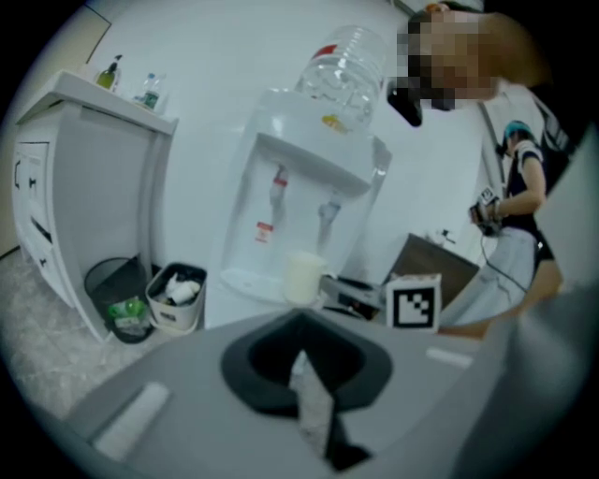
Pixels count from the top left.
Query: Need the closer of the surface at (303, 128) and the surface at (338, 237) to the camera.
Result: The surface at (303, 128)
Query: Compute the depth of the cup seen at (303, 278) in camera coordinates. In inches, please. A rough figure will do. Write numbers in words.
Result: Ten inches
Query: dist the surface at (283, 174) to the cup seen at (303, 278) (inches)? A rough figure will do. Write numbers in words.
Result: Seven inches
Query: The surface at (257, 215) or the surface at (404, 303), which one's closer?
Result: The surface at (404, 303)
